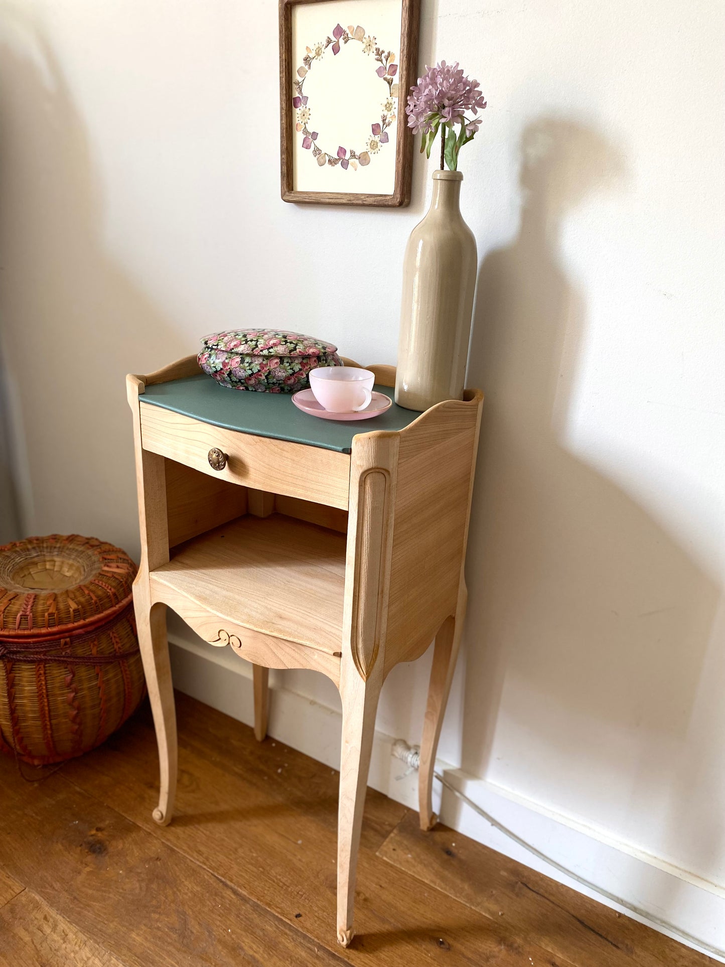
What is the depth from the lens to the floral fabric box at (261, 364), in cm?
103.5
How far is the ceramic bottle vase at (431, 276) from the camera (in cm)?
95.4
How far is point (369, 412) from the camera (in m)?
0.976
